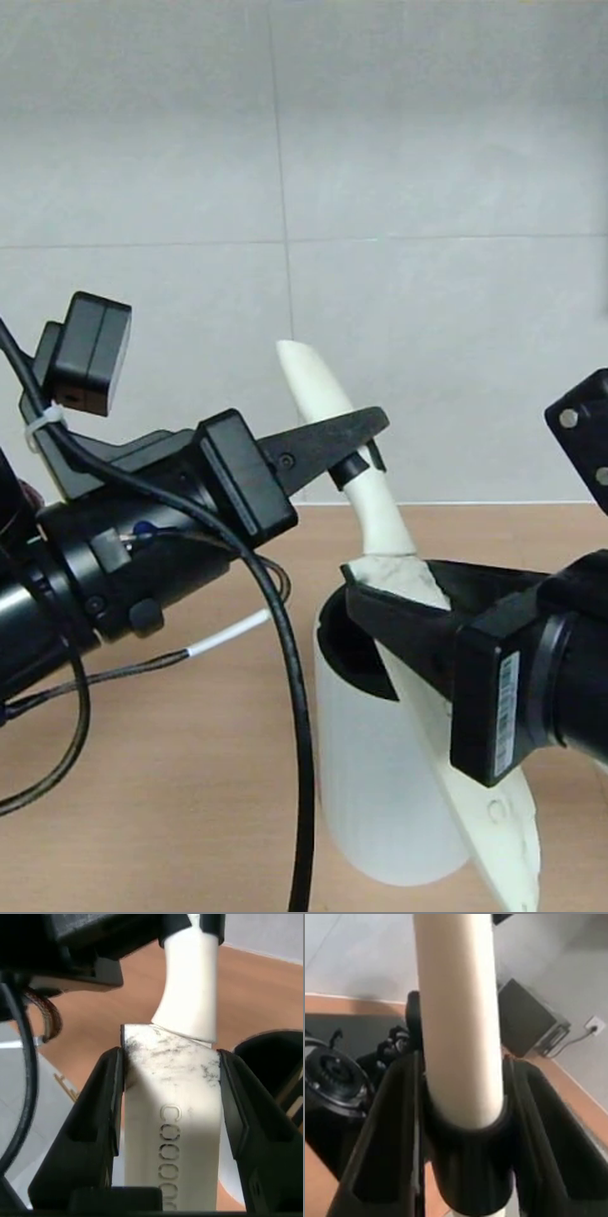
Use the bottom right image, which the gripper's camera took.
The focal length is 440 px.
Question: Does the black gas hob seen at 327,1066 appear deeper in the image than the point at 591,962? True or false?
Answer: false

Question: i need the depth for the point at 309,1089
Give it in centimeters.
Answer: 73.6 cm

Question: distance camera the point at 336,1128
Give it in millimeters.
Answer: 712 mm

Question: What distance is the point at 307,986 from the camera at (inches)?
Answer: 39.4 in

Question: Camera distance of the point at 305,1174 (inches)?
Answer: 22.8 in

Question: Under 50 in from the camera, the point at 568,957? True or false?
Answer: false

